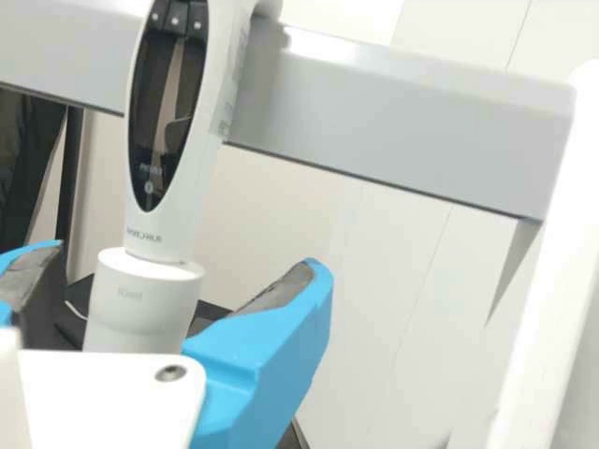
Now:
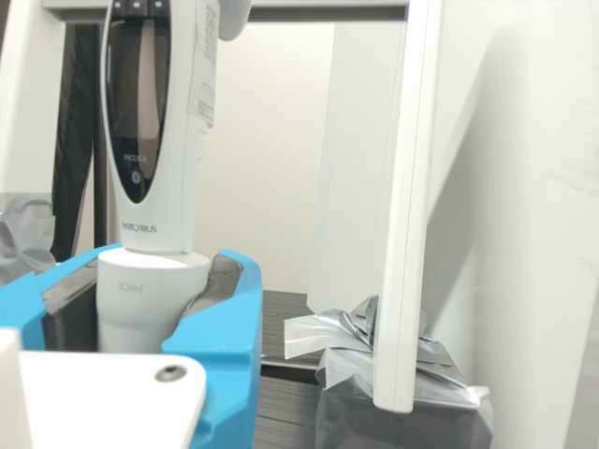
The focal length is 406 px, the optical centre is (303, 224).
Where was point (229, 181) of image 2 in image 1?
[224, 173]
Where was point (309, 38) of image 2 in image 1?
[339, 28]
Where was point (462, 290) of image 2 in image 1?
out of view
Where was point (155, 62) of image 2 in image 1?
moved
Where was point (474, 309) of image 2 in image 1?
out of view
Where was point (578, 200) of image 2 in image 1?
out of view
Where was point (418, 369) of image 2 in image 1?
out of view
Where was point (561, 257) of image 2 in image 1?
out of view
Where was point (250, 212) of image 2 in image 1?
[241, 212]
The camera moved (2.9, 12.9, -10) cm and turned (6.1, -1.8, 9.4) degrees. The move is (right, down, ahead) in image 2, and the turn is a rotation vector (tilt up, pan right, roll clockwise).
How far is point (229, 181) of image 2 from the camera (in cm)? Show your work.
Match in image 1: (224, 173)
Lens distortion: small
Without the rotation = (224, 173) rotated by (-6.1, 1.8, -9.4) degrees = (234, 229)
Shift in y = 229 - 181 = 48 px
Pixels from centre = 229 - 224 = 5 px
Depth = (focal length · move down - pixels from centre · move ahead) / shift = (406 · 12.9 - 5 · (-10)) / 48 = (5237.4 - (-50)) / 48 = 5287.4 / 48 = 110.2 cm
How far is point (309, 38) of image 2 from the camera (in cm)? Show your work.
Match in image 1: (339, 28)
Lens distortion: small
Without the rotation = (339, 28) rotated by (-6.1, 1.8, -9.4) degrees = (322, 74)
Shift in y = 74 - 38 = 36 px
Pixels from centre = 74 - 224 = -150 px
Depth = (focal length · move down - pixels from centre · move ahead) / shift = (406 · 12.9 - (-150) · (-10)) / 36 = (5237.4 - 1500) / 36 = 3737.4 / 36 = 103.8 cm
